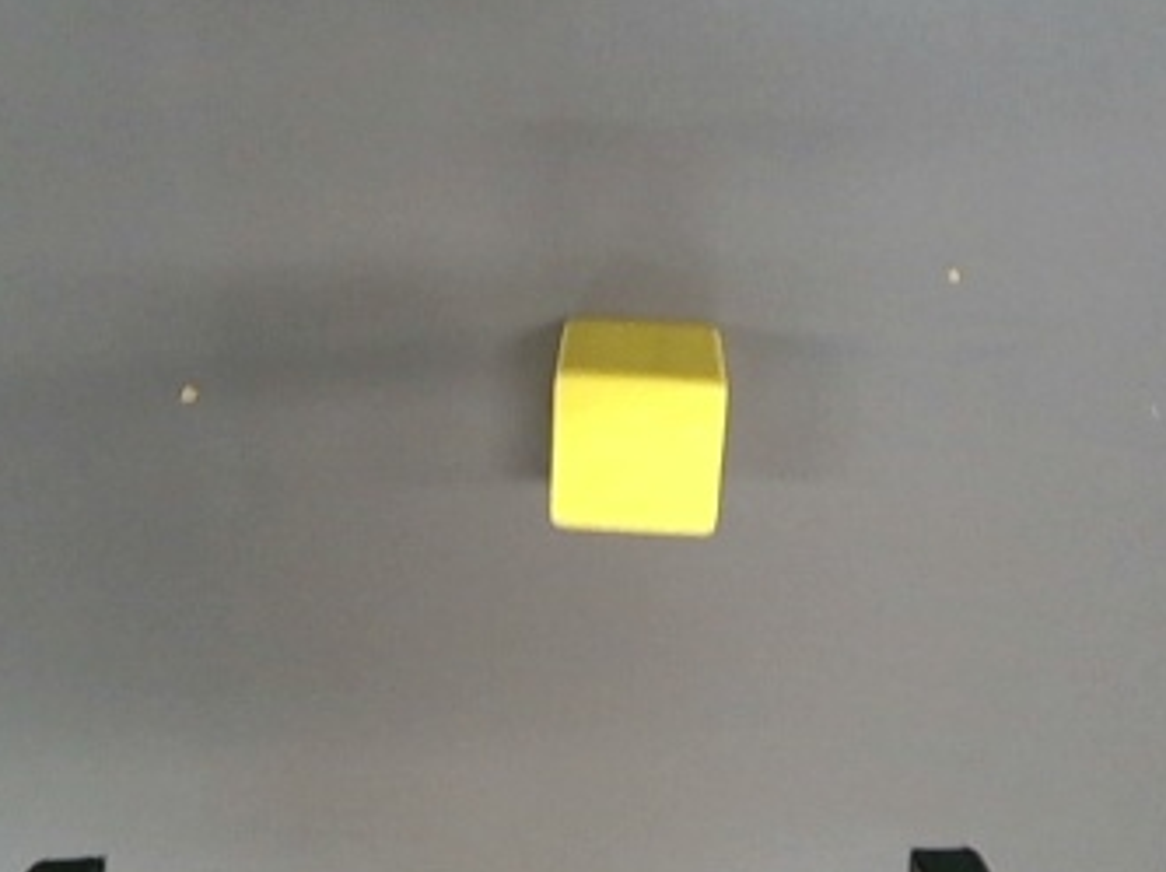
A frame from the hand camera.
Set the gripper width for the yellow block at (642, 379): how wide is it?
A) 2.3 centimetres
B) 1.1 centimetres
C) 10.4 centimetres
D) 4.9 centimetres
D
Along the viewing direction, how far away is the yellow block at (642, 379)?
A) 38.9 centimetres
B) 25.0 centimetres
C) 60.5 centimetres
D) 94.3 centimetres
A
